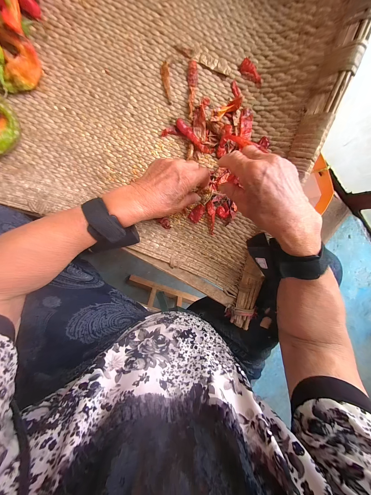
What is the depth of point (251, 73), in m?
0.295
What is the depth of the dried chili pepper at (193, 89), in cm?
28.9
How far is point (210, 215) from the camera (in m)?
0.308
